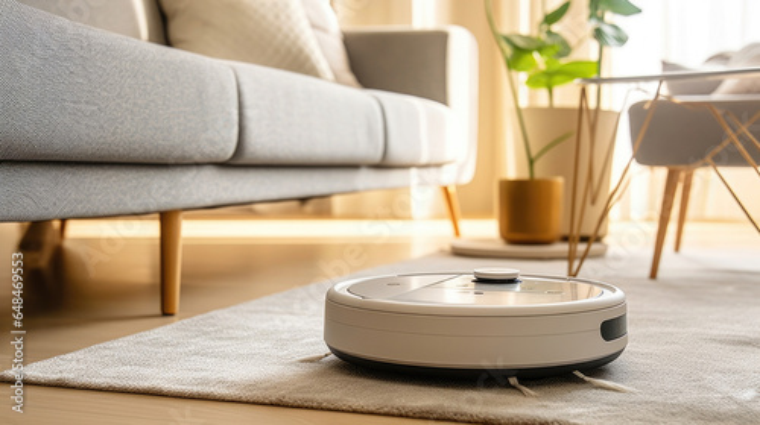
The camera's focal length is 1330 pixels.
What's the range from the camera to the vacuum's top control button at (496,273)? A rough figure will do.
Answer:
Around 1.9 m.
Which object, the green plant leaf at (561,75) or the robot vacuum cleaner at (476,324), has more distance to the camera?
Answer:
The green plant leaf.
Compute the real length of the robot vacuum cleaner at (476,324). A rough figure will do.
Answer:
Around 0.4 m.
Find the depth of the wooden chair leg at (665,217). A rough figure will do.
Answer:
Around 2.8 m.
